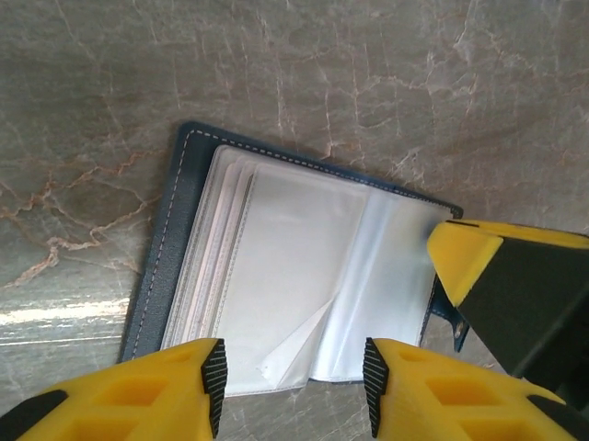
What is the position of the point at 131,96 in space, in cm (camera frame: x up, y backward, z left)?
(3.9, -11.2, 5.0)

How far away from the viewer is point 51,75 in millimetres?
101

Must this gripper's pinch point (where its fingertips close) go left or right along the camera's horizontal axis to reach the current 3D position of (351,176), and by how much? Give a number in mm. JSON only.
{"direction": "right", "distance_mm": 25}

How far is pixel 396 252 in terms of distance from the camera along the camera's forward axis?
179 mm

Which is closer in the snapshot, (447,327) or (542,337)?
(542,337)

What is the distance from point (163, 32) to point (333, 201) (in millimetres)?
88

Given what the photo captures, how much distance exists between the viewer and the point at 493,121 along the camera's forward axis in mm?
196

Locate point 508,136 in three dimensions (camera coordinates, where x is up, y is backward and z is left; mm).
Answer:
(49, -205, -125)

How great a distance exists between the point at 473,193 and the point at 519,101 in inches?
2.25

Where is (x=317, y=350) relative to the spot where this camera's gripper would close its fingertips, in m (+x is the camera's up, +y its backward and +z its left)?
(-0.027, -0.079, -0.012)

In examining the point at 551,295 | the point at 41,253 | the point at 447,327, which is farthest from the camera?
the point at 447,327

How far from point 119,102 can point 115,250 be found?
0.160ft

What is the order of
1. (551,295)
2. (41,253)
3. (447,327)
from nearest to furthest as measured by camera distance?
(41,253) → (551,295) → (447,327)

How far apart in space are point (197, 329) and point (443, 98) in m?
0.154

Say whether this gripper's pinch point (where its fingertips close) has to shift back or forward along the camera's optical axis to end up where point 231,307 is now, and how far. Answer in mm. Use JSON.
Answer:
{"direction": "forward", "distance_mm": 53}

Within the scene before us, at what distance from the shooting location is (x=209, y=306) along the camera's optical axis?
5.67 inches

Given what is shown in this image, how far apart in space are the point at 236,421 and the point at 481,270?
0.131 m

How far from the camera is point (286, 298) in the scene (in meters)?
0.156

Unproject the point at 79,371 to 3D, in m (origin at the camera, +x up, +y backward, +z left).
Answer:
(-0.054, -0.129, 0.076)

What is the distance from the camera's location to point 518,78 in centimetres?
19.5

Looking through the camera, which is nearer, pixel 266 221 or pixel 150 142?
pixel 150 142

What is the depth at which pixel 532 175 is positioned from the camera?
0.228 m

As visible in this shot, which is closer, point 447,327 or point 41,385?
point 41,385

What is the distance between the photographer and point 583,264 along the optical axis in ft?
0.420

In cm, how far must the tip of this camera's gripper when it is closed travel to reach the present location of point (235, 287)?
5.8

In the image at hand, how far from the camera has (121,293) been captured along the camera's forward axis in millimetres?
128

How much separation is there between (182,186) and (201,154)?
0.013 m
